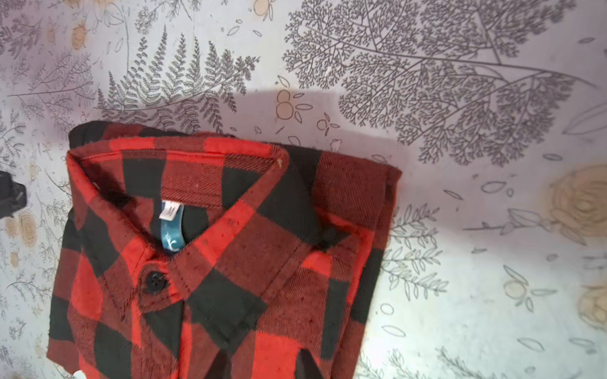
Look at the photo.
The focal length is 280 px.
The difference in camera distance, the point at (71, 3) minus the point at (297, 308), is 3.6 inches.
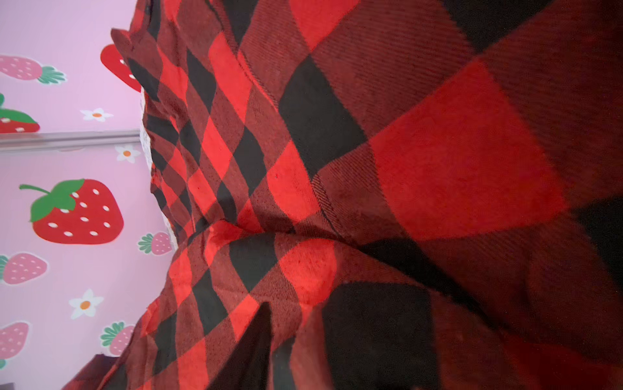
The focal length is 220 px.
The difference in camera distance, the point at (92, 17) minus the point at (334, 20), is 10.8 inches.
